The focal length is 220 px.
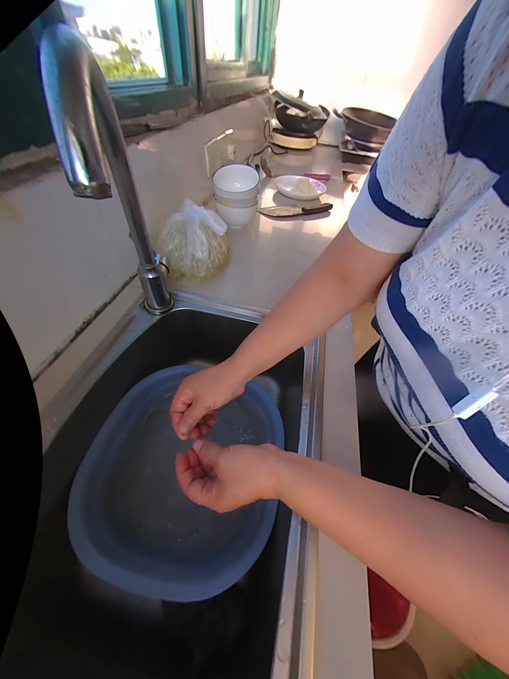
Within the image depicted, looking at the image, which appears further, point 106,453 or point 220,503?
point 106,453

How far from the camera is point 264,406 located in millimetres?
435

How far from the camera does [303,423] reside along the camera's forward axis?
329 mm

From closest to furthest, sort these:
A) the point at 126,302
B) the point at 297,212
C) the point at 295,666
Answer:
the point at 295,666
the point at 126,302
the point at 297,212

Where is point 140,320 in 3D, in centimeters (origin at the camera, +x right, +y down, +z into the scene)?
(-21.7, -3.6, 42.3)

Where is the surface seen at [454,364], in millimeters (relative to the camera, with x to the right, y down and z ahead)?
(162, 21, 180)

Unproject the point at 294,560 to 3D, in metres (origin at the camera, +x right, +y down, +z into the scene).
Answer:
(0.043, 0.237, 0.239)

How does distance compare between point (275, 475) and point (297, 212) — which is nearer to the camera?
point (275, 475)

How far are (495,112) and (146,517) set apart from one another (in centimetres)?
57.6

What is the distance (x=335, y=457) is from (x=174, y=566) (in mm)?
268

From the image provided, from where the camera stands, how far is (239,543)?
323 millimetres

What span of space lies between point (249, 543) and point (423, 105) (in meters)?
0.503

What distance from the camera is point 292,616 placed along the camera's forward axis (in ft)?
0.700

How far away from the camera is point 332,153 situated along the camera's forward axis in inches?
50.78

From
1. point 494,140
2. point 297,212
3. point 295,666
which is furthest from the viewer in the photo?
point 297,212

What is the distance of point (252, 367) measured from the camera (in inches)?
12.10

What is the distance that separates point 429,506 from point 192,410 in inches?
10.46

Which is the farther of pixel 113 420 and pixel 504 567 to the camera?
pixel 113 420

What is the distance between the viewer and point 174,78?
611mm

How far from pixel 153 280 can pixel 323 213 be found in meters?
0.662

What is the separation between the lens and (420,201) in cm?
19.2

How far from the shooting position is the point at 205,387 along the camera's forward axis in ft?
0.948

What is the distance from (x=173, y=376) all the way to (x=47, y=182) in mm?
349
